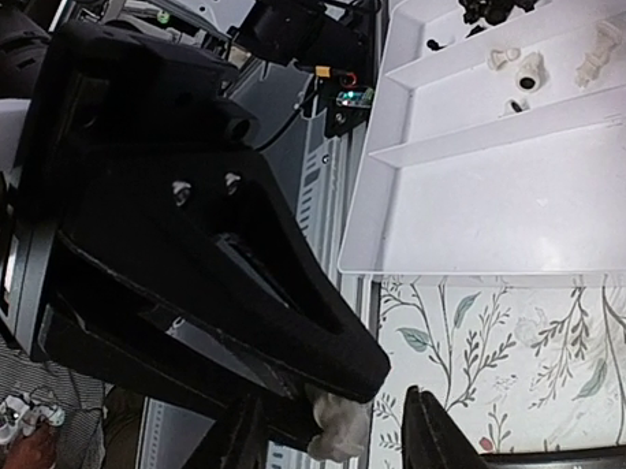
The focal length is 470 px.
**Question:** How far is the white tray @ column 570, row 185 displaced sideways from the gripper fingers?
**Answer:** right 14.7 cm

**Question:** Is the gripper going to be short of the white tray @ column 570, row 185 even after moving 30 cm in the direction it points? Write 1 for yes and 0 for no.
**Answer:** 0

